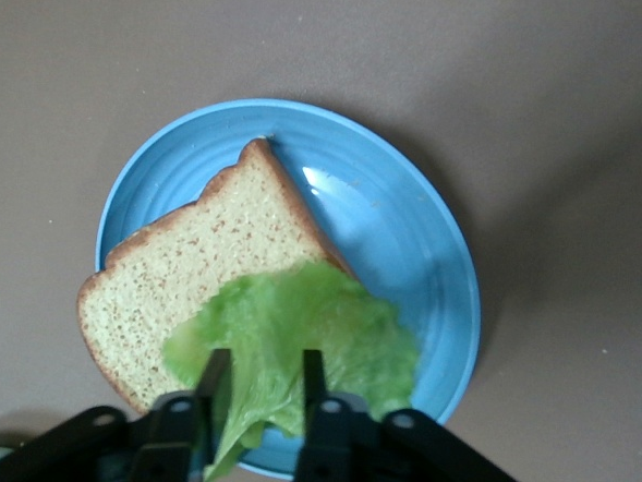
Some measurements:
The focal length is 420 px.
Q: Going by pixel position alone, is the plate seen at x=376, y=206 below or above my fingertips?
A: In the frame, the plate seen at x=376, y=206 is above the fingertips.
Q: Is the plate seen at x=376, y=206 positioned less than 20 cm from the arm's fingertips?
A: Yes.
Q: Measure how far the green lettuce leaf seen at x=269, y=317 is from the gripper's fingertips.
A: The green lettuce leaf seen at x=269, y=317 is 24 mm away.
